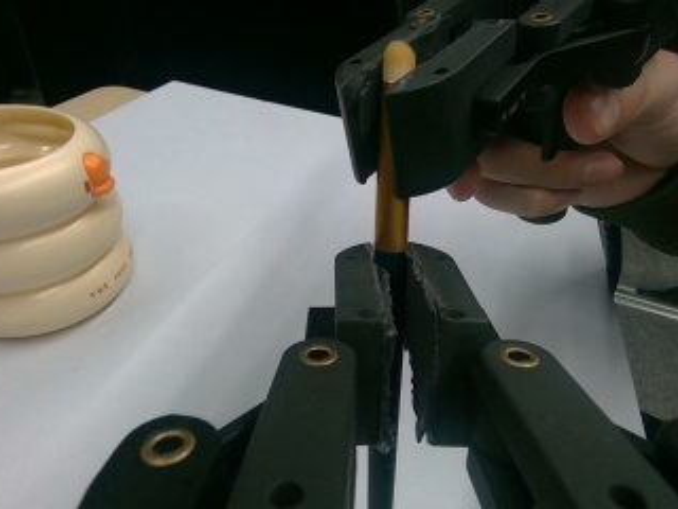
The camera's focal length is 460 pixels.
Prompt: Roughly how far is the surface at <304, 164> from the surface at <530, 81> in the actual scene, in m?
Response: The surface at <304, 164> and the surface at <530, 81> are 0.335 m apart.

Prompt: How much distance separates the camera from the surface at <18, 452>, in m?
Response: The surface at <18, 452> sits 0.212 m from the camera.

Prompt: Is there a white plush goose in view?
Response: No.

